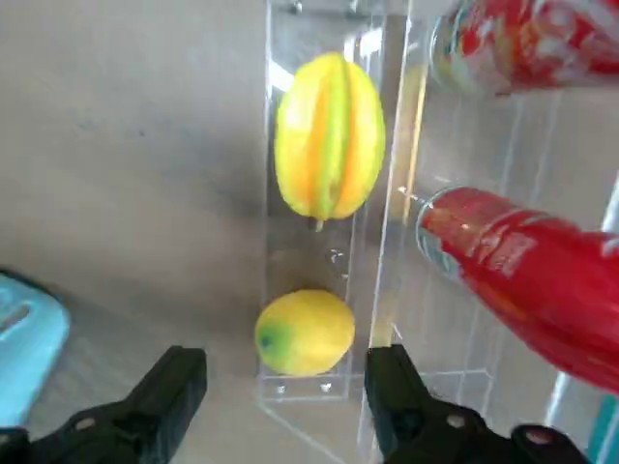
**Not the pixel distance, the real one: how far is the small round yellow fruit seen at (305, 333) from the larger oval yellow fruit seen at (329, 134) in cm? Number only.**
13.0

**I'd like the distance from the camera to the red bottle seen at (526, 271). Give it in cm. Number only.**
13.6

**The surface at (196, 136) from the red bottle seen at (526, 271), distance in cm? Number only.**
22.7

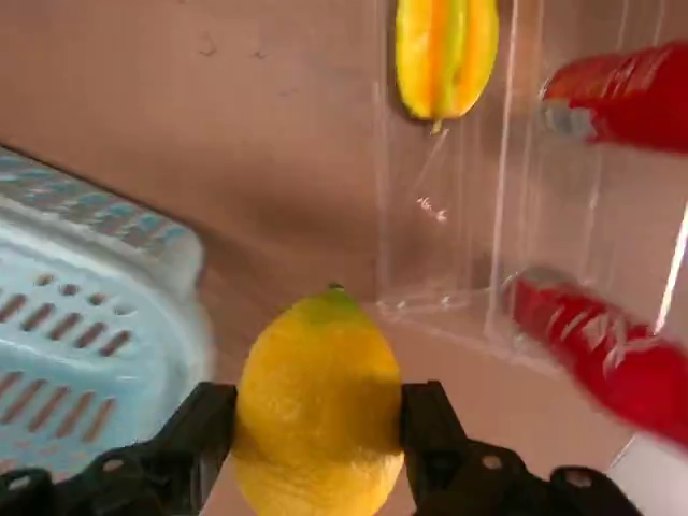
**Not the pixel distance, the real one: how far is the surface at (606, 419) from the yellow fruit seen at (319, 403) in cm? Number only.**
49.7

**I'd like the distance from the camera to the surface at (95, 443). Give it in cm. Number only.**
32.3

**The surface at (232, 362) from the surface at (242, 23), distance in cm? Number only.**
28.7

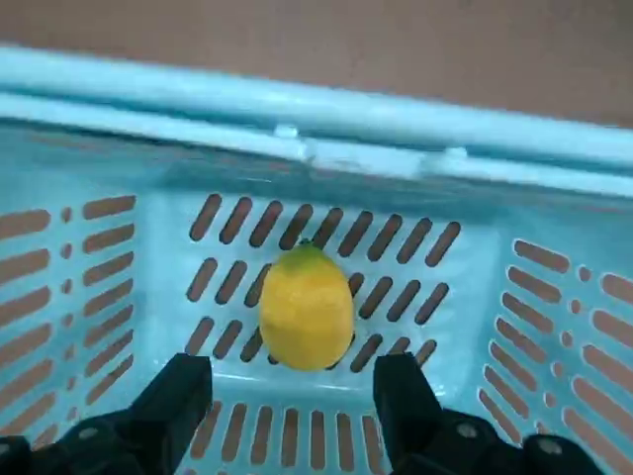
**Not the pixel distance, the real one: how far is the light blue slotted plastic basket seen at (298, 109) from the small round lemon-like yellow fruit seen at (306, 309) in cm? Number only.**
15.9

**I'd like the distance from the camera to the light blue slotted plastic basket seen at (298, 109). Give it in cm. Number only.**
9.4

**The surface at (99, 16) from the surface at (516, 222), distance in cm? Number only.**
31.2

